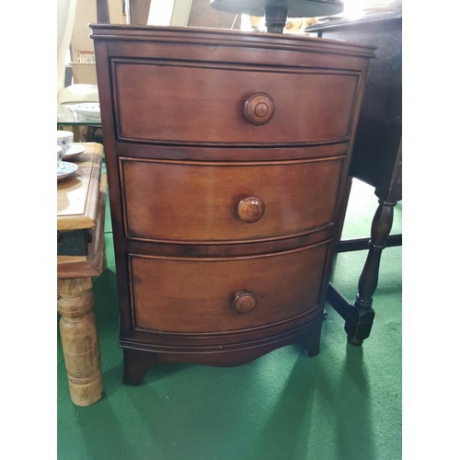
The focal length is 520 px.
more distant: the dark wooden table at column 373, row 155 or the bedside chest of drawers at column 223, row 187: dark wooden table
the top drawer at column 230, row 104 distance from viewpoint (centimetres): 88
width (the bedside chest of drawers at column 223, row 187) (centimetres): 42
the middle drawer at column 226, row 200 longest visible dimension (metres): 0.39
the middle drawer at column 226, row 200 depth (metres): 0.95
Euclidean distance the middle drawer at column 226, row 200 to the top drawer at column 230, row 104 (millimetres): 172
